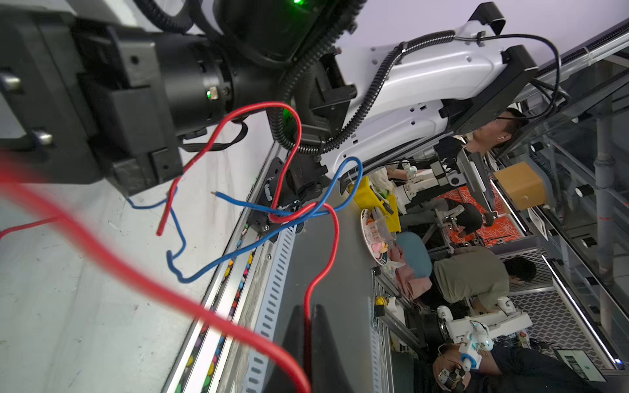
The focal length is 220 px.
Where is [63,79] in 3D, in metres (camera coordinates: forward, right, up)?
(0.090, -0.100, 0.044)

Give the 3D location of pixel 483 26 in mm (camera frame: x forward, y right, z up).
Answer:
(246, 195, 174)

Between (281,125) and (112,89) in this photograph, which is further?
(281,125)

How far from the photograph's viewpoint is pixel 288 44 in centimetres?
14.4

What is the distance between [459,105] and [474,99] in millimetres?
19

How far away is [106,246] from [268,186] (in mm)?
273

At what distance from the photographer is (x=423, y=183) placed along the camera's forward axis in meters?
1.27

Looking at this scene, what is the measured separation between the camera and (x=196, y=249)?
1.015 feet

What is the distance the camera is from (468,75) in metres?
0.23

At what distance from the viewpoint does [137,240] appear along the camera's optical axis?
0.851 feet

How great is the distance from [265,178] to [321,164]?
157 millimetres

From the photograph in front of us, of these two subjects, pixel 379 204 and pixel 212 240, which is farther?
pixel 379 204

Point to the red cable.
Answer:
[335,245]

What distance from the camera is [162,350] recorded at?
0.789ft

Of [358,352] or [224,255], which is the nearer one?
[224,255]

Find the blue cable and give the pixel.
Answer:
(256, 244)

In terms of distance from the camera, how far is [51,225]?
0.21m

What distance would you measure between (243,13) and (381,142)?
10.43 inches

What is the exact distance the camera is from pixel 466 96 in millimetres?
258
